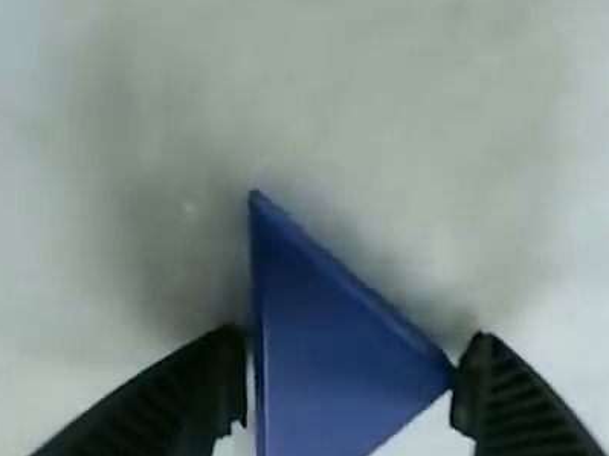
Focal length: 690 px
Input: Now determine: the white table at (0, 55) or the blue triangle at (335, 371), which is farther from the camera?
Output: the blue triangle
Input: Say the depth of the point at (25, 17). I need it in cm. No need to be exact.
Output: 9 cm
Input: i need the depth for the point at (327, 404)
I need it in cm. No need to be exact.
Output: 11 cm
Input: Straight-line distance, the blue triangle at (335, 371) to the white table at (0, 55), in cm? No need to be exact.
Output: 7 cm
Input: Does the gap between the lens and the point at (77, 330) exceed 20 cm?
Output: no
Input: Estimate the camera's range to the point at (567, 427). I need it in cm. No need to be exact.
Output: 10 cm
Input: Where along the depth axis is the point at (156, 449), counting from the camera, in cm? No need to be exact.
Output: 9 cm
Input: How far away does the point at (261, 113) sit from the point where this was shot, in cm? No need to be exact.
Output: 10 cm
